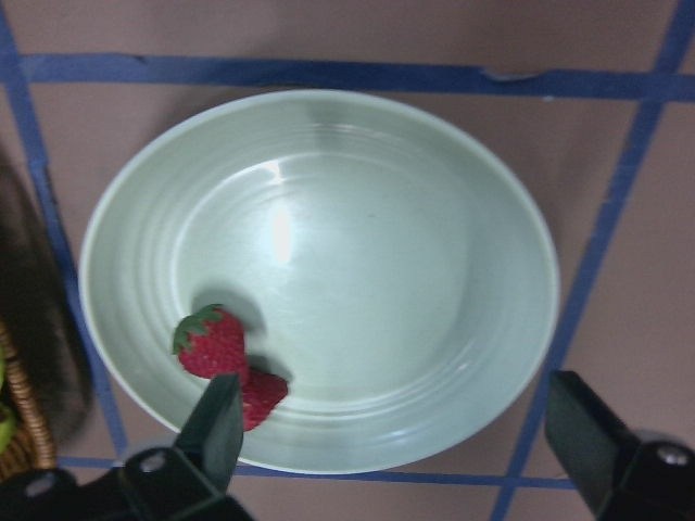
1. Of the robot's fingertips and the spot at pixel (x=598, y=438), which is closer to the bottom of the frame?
the spot at pixel (x=598, y=438)
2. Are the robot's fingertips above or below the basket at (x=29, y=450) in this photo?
above
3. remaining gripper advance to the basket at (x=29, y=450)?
84mm
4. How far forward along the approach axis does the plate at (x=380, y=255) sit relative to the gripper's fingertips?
66mm
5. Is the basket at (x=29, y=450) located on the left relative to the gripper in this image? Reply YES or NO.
YES
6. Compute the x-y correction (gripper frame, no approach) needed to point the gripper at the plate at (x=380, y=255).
3mm to the left and 27mm up
